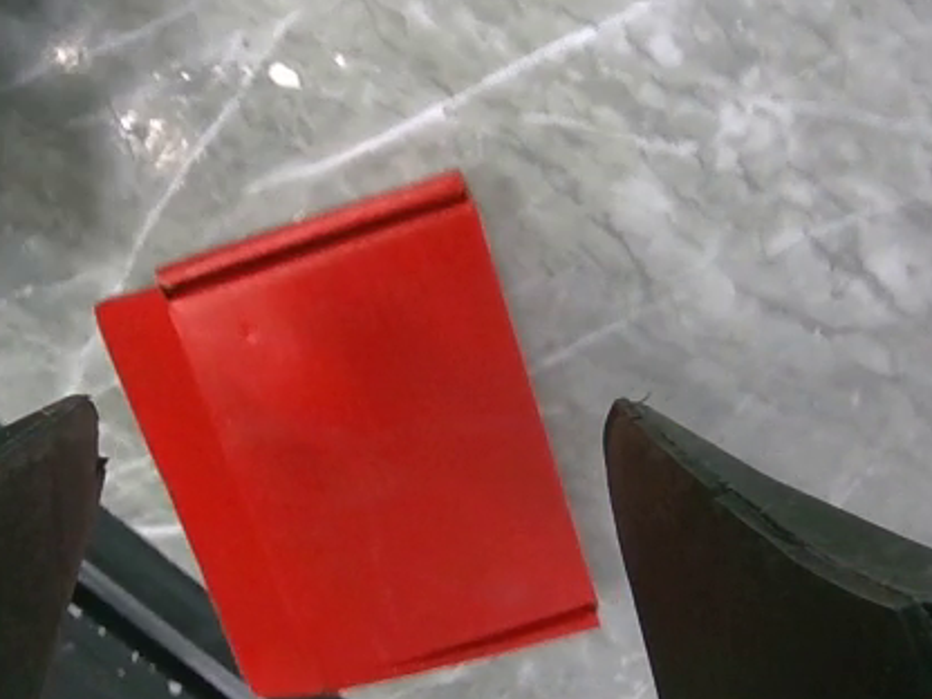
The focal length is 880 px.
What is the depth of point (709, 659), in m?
0.103
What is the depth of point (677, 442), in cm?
12.0
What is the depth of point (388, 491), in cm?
23.1
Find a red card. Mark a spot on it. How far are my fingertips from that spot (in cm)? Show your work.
Where the fingertips would meet: pixel (349, 420), depth ≈ 14.9 cm
Red card: pixel (323, 370), depth ≈ 22.3 cm
Forward = object depth - fingertip depth = 22.3 - 14.9 = 7.4 cm
Right of the fingertips ≈ -0.9 cm
Down from the fingertips ≈ -0.3 cm
Distance = sqrt(forward^2 + right^2 + down^2) = sqrt(7.4^2 + (-0.9)^2 + (-0.3)^2) = 7.5 cm
